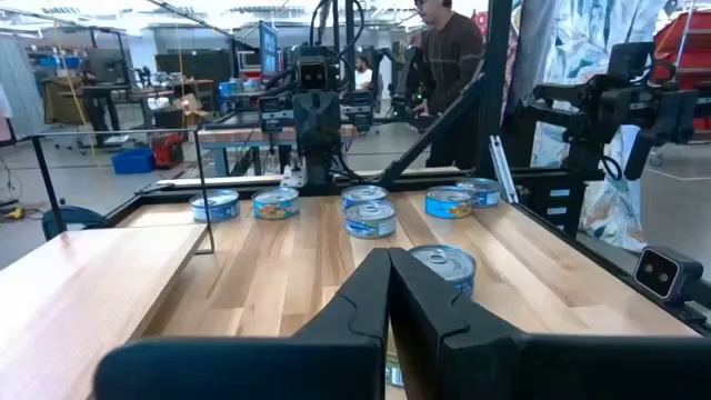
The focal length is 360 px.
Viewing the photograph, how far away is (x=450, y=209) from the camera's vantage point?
0.620 m

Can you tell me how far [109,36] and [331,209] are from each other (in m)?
4.977

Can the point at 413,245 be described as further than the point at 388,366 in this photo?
Yes

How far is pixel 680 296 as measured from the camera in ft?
1.194

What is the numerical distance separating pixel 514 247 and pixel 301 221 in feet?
1.140

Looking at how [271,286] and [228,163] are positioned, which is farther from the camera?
[228,163]

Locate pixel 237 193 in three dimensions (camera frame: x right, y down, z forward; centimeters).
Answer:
(-23.0, -1.9, 68.6)

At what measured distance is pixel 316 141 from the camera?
72.9 centimetres

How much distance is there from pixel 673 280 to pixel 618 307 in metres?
0.058

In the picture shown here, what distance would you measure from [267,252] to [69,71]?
16.623 ft

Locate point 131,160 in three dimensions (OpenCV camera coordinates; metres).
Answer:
(-2.571, -0.489, 4.059)

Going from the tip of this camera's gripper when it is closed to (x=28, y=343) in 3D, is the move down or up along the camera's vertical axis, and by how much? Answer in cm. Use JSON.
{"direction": "down", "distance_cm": 9.5}

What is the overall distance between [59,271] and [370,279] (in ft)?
1.522

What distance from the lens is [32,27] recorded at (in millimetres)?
4070

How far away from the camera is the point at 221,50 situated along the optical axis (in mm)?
4119

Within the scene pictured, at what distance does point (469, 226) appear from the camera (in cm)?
59.4

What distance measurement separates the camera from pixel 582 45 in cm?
246.5

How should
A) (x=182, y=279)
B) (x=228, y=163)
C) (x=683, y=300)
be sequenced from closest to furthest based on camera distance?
1. (x=683, y=300)
2. (x=182, y=279)
3. (x=228, y=163)

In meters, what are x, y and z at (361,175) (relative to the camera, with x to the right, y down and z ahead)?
(0.008, -0.064, 0.810)

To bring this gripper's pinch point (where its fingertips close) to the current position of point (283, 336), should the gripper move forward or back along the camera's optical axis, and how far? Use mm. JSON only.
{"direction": "forward", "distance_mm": 249}

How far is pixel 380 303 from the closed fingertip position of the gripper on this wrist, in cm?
4.0

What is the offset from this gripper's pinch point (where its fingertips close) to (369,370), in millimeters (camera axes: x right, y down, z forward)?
(-9, -2, -74)

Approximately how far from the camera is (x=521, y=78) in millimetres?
3382

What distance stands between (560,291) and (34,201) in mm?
4160

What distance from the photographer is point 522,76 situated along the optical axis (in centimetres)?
335.4

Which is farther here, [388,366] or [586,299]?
[586,299]

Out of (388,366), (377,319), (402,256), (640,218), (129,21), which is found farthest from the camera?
(129,21)
